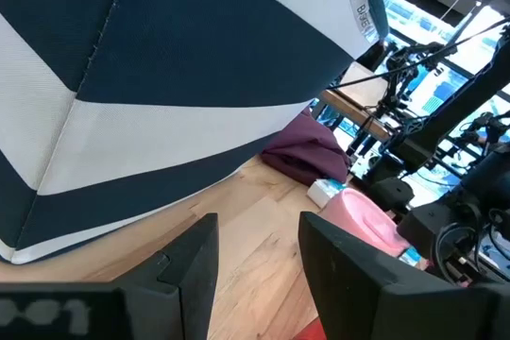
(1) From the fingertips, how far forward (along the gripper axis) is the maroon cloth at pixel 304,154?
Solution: 16.6 in
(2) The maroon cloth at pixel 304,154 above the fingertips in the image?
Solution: Yes
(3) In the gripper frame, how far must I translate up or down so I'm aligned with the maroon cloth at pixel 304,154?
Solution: Down by 3.8 in
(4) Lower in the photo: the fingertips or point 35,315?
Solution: Point 35,315
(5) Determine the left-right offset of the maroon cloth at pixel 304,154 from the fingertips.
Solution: Right by 4.4 in
